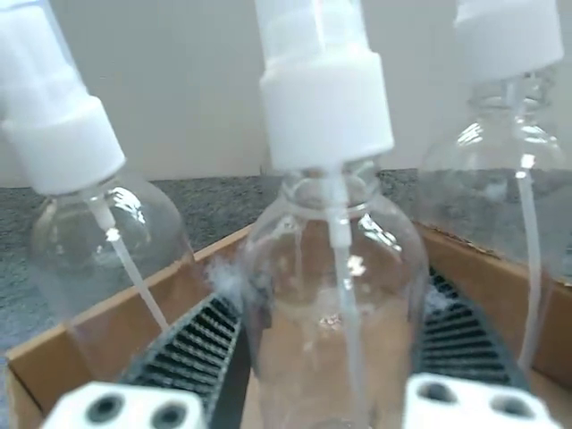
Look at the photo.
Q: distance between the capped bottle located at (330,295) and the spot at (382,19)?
About 23.4 centimetres.

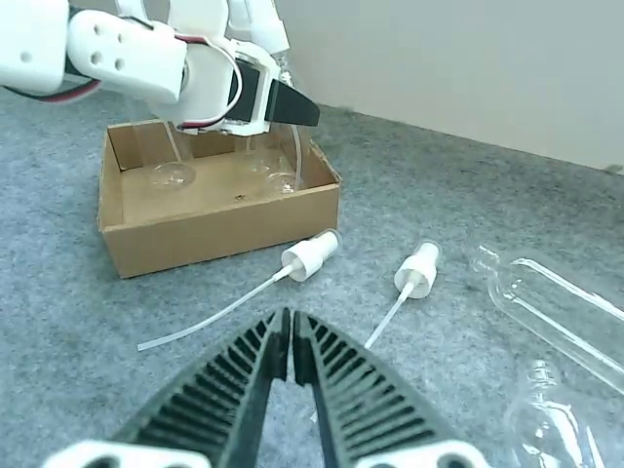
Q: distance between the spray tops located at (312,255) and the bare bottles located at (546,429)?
About 15.6 centimetres.

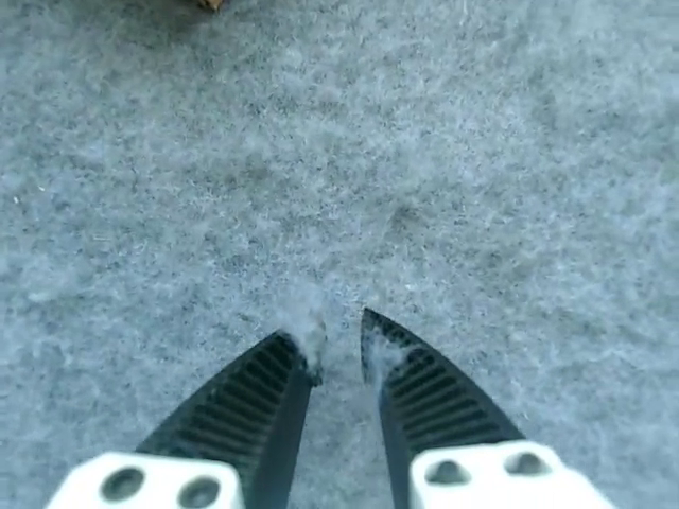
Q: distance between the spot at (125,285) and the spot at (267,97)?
About 6.9 centimetres.

